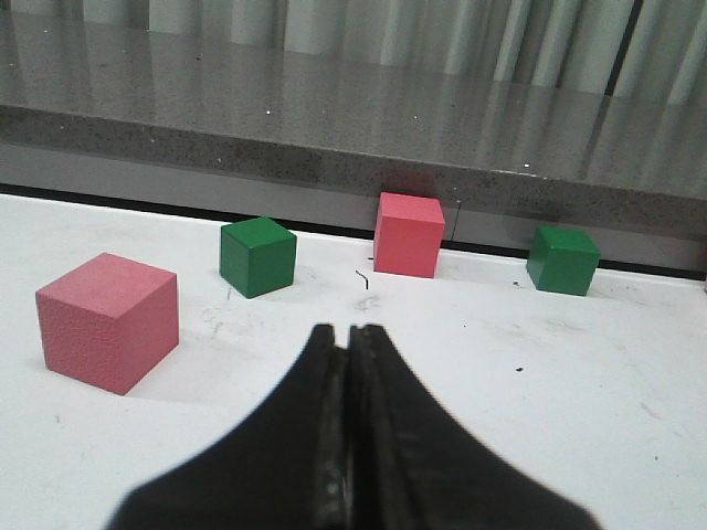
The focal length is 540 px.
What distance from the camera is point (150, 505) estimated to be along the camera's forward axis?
5.5 centimetres

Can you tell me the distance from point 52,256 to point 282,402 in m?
0.468

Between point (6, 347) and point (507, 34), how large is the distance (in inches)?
40.41

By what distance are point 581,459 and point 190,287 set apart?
1.051 ft

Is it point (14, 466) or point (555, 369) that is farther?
point (555, 369)

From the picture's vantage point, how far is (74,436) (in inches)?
12.22

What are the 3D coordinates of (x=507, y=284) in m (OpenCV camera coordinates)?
(0.151, 0.043, 0.536)

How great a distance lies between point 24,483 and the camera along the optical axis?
281 millimetres

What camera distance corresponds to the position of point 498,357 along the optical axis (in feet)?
1.404

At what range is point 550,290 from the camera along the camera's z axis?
20.94 inches

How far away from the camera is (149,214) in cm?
57.4

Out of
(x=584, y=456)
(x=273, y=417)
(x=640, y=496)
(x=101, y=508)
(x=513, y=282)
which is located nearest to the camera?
(x=273, y=417)

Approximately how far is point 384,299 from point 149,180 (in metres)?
0.284

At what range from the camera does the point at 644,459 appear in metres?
0.350

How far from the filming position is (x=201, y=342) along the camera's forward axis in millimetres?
398

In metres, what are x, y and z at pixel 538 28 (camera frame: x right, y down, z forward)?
(0.373, -0.431, 1.108)

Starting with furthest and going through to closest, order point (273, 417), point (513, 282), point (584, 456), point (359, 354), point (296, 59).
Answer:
1. point (296, 59)
2. point (513, 282)
3. point (584, 456)
4. point (359, 354)
5. point (273, 417)

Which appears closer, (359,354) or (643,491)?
(359,354)

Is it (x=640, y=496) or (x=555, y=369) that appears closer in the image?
(x=640, y=496)

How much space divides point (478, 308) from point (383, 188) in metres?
0.160

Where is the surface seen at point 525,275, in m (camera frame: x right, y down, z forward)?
(0.175, 0.036, 0.558)

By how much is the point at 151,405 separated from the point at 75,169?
334 mm

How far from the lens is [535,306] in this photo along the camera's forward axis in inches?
19.85
